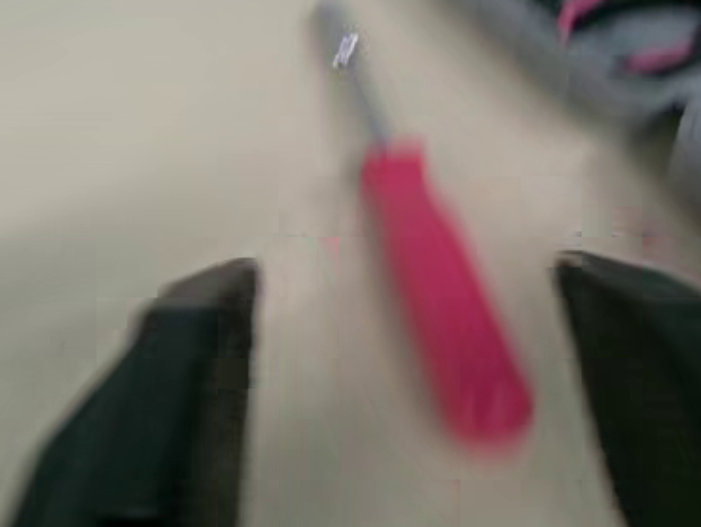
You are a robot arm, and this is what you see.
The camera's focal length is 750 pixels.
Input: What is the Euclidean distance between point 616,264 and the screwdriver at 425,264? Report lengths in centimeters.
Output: 8.8 centimeters
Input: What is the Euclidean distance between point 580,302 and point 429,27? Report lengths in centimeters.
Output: 17.5 centimeters
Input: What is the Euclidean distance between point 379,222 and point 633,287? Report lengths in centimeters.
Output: 11.4 centimeters
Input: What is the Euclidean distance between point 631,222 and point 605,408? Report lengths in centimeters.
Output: 12.8 centimeters
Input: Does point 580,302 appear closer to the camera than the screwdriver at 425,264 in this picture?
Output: yes
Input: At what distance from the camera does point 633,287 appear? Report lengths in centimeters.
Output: 8.5 centimeters
